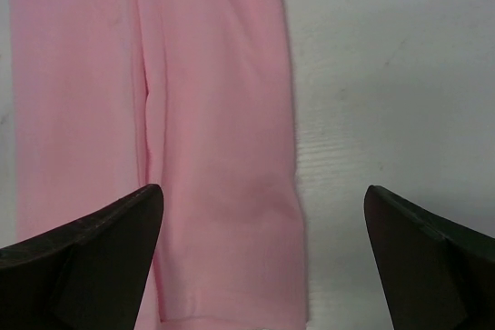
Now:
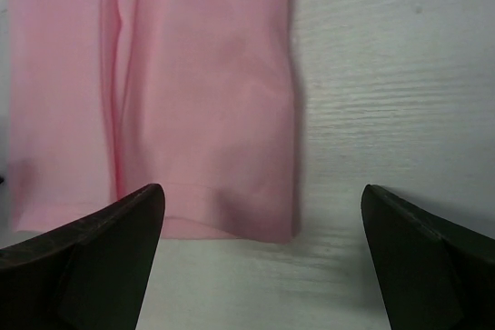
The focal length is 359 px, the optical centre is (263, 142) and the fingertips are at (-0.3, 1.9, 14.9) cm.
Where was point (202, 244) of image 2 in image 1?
out of view
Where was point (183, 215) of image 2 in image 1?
[209, 313]
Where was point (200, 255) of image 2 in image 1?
out of view
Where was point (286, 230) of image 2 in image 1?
[300, 318]
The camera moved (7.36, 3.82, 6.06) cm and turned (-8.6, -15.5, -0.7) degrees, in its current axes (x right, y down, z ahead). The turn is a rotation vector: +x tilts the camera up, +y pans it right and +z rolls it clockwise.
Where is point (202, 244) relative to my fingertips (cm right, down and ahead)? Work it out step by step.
Same point in image 1: out of view, so can't triangulate
Estimated depth ≈ 19.1 cm
Right of the camera = (x - centre x) · depth / focal length = (202 - 263) · 19.1 / 359 = -3.2 cm
Down from the camera = (y - centre y) · depth / focal length = (244 - 142) · 19.1 / 359 = 5.4 cm
Offset = (right, down, depth) - fingertips = (-3.2, 5.4, 19.1) - (-0.3, 1.9, 14.9) = (-2.9, 3.5, 4.2) cm
Between the fingers? no
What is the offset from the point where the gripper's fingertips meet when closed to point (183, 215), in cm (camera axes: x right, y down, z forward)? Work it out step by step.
Same point in image 1: (209, 313)
Lens distortion: small
With the camera's turn undone = (209, 313) rotated by (8.6, 15.5, 0.7) degrees = (306, 250)
Shift in x = 306 - 183 = 123 px
Pixels from centre = 306 - 263 = 43 px
Depth = (focal length · move right - pixels from centre · move ahead) / shift = (359 · 7.36 - 43 · 6.06) / 123 = (2642.24 - 260.58) / 123 = 2381.66 / 123 = 19.4 cm
Right of the camera = (x - centre x) · depth / focal length = (183 - 263) · 19.4 / 359 = -4.3 cm
Down from the camera = (y - centre y) · depth / focal length = (215 - 142) · 19.4 / 359 = 3.9 cm
Offset = (right, down, depth) - fingertips = (-4.3, 3.9, 19.4) - (-0.3, 1.9, 14.9) = (-4.0, 2.0, 4.5) cm
Between the fingers? no
